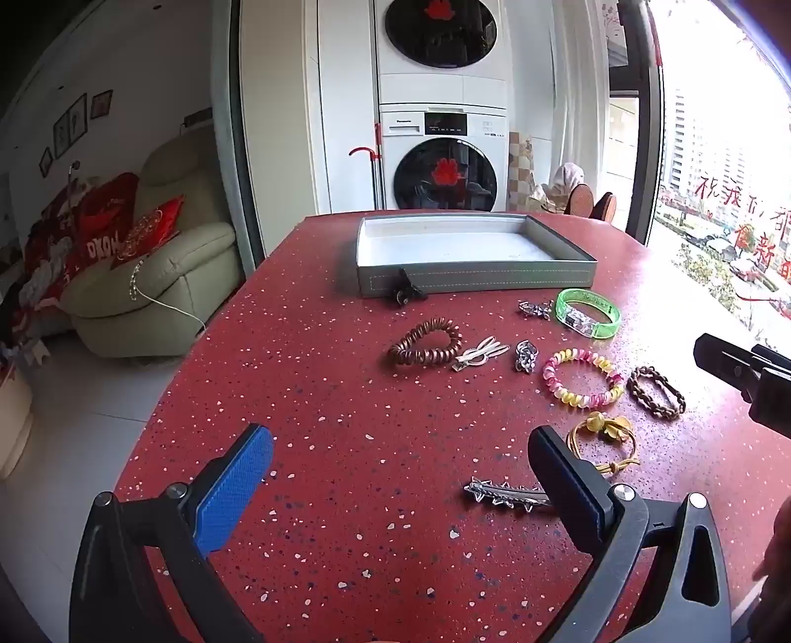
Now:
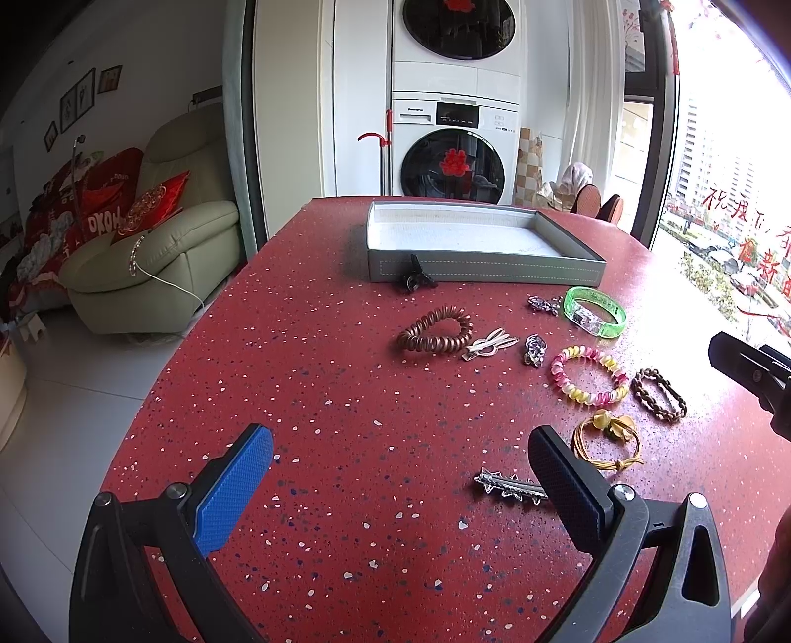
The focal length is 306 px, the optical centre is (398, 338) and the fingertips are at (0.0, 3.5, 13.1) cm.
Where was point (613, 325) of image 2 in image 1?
[607, 325]
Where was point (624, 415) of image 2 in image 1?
[620, 416]
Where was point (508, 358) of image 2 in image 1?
[499, 366]
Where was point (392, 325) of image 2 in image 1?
[383, 339]
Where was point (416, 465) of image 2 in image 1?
[407, 476]
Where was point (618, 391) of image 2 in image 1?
[612, 392]
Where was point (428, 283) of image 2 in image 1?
[418, 295]
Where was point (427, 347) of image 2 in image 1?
[417, 360]
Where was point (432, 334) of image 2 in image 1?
[422, 346]
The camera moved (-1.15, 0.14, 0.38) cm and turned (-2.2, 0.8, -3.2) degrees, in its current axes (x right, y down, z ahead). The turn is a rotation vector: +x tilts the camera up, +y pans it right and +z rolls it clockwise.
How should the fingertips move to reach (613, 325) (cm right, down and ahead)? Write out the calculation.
In image 1: (607, 325)
Lens distortion: too large to triangulate
Depth ≈ 24.4 cm
Right of the camera ≈ 20.9 cm
Down from the camera ≈ -1.3 cm
Offset = (right, down, depth) − fingertips = (20.9, -1.3, 24.4) − (0.0, 3.5, 13.1) = (20.9, -4.8, 11.3) cm
Between the fingers? no
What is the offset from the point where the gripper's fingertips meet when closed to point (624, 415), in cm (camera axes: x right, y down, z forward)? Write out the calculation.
In image 1: (620, 416)
Lens distortion: too large to triangulate
Depth ≈ 16.8 cm
Right of the camera ≈ 16.0 cm
Down from the camera ≈ 5.5 cm
Offset = (right, down, depth) − fingertips = (16.0, 5.5, 16.8) − (0.0, 3.5, 13.1) = (16.0, 2.0, 3.7) cm
Between the fingers? no
